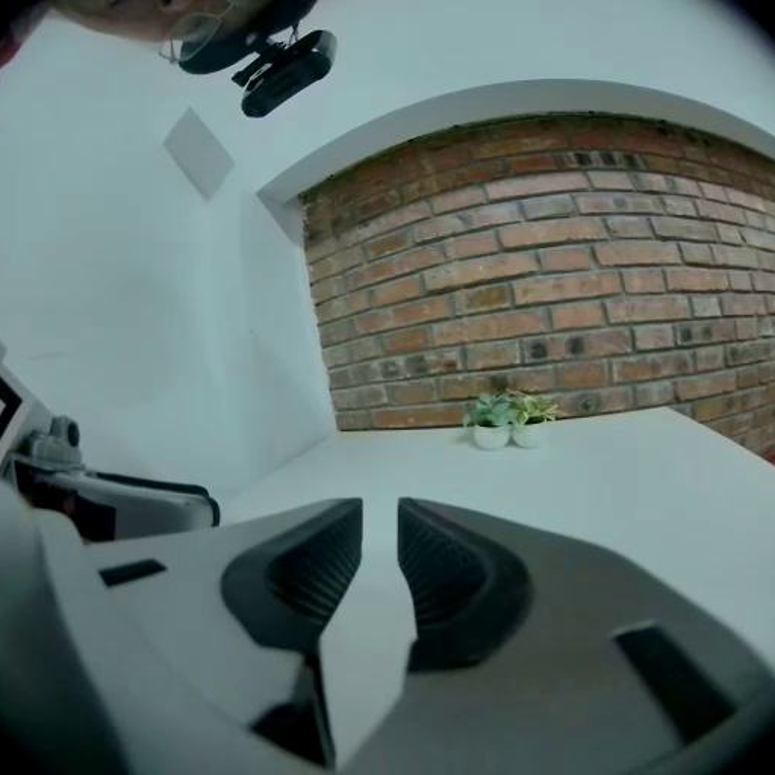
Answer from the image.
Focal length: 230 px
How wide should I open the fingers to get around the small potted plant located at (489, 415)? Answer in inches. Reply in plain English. I'd put it at 2.8 inches.
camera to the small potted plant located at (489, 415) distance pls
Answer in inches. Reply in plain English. Its depth is about 13.6 inches.
